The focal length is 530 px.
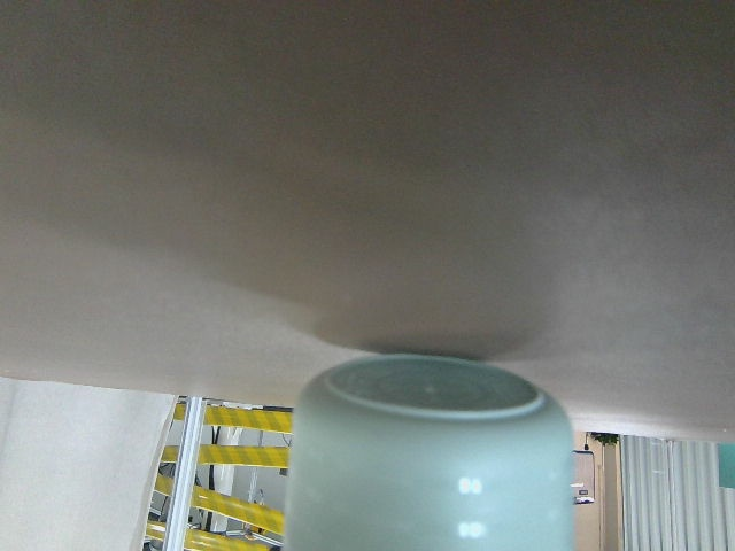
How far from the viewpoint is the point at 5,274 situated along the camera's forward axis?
3.36 inches

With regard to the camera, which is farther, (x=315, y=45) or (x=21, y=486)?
(x=21, y=486)

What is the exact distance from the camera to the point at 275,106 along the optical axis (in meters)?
0.03

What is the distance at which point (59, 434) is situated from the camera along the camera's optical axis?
3.979 feet

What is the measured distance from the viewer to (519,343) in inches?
4.25

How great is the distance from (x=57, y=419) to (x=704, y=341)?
4.574 ft

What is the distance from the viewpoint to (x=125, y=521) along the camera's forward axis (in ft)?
4.23

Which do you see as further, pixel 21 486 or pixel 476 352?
pixel 21 486

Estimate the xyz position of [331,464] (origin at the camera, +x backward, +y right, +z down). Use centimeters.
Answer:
(-8.8, -0.6, 3.0)

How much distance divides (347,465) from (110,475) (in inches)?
55.63

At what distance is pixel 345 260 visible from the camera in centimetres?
6.1

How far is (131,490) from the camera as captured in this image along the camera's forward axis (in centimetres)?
130.4

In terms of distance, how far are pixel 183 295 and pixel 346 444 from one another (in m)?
0.04

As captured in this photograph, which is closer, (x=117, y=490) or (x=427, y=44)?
(x=427, y=44)

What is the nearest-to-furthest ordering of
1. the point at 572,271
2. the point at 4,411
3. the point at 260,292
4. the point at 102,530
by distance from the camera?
the point at 572,271, the point at 260,292, the point at 4,411, the point at 102,530

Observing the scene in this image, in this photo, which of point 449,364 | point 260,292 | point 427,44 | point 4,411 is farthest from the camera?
point 4,411

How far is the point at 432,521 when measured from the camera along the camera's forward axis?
0.08m

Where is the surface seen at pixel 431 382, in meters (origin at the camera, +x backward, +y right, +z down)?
(-0.101, 0.012, 0.020)

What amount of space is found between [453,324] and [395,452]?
0.02 m

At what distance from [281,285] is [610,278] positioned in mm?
43

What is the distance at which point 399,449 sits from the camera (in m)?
0.08

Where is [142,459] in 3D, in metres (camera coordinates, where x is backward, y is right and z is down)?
(-1.324, -0.558, 0.450)
